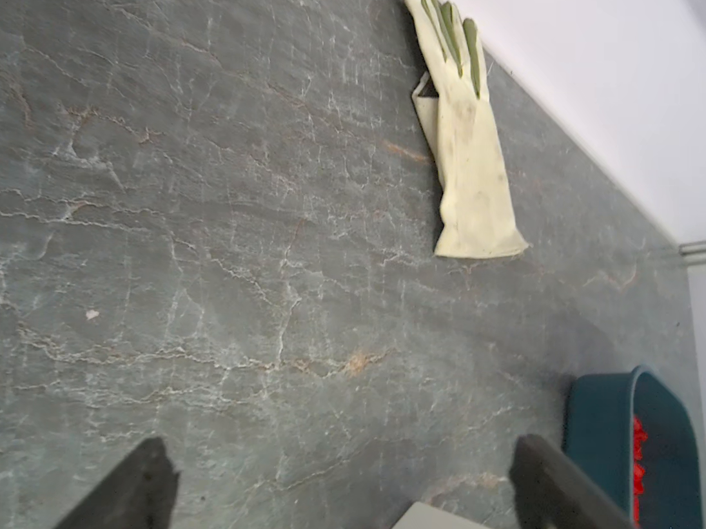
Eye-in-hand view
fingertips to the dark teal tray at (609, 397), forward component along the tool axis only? around 231 mm
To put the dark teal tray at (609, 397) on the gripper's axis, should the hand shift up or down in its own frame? down
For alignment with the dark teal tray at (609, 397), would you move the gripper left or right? right
